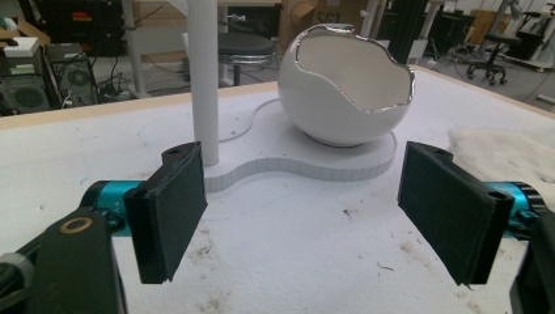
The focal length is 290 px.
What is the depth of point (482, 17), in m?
3.34
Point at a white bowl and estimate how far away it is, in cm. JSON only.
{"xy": [343, 107], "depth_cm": 24.4}
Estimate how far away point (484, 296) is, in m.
0.19
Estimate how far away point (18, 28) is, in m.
1.77
